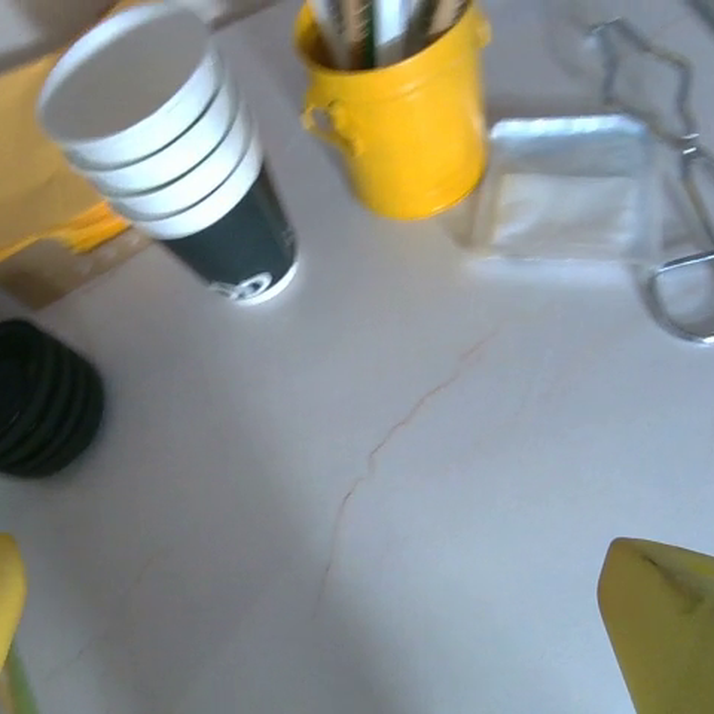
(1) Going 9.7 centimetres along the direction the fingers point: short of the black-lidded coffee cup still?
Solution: Yes
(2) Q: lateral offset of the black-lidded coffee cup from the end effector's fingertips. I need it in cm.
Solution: 17.3 centimetres to the left
